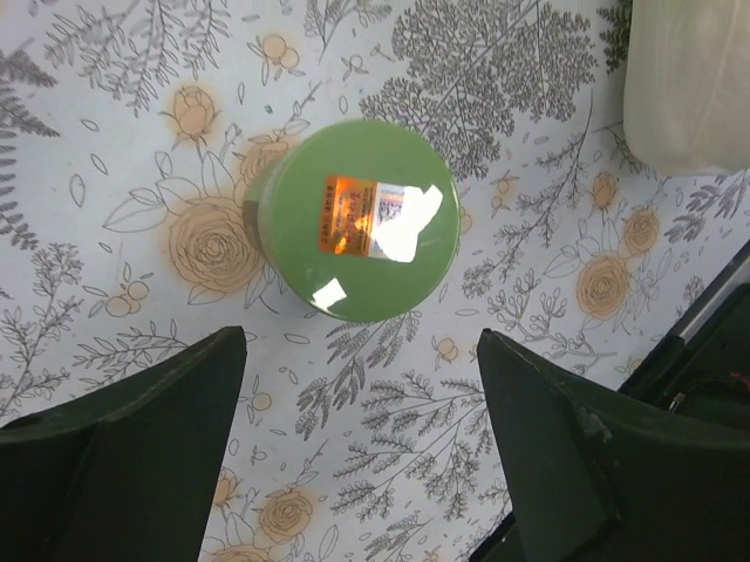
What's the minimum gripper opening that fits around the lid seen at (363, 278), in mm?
About 48 millimeters

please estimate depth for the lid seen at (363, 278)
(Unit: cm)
About 11.2 centimeters

